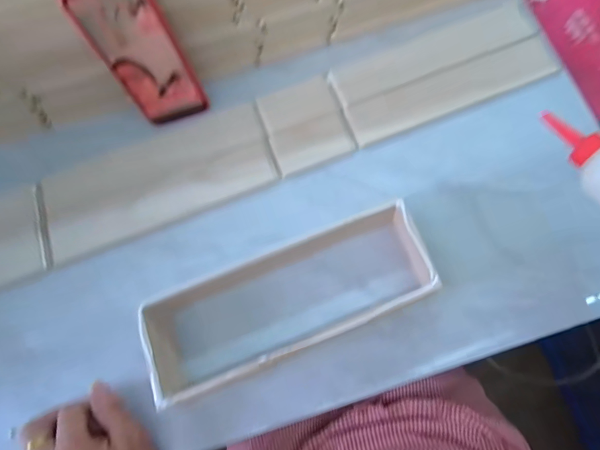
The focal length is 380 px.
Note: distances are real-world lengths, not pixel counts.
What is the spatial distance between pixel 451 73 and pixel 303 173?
0.854ft

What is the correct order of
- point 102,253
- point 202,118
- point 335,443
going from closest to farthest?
point 335,443, point 102,253, point 202,118

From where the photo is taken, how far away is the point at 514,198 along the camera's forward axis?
411 millimetres

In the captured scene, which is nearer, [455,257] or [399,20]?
[455,257]

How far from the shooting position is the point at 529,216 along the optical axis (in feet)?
1.326

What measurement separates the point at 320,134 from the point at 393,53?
0.575ft

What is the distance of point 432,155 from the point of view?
43.6 cm

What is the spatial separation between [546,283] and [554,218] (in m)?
0.074

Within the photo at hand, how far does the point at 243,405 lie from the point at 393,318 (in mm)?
180

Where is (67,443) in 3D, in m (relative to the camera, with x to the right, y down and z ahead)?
(-0.202, 0.193, 0.360)

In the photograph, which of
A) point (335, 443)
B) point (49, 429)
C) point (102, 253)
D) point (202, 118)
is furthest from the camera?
point (202, 118)

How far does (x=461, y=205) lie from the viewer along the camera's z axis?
0.419 m

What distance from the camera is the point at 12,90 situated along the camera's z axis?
47.5cm

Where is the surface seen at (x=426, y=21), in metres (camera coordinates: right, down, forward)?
(0.171, -0.273, 0.496)

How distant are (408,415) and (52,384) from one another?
1.271 ft

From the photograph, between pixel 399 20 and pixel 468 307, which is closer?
pixel 468 307

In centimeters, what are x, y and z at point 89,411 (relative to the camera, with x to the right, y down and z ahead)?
(-19.5, 17.7, 38.3)

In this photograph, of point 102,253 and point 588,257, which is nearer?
point 588,257

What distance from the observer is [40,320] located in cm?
45.7

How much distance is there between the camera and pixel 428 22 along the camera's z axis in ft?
1.627

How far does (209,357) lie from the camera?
15.98 inches

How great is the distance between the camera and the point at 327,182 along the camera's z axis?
1.496 feet

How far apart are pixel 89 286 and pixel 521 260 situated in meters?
0.484
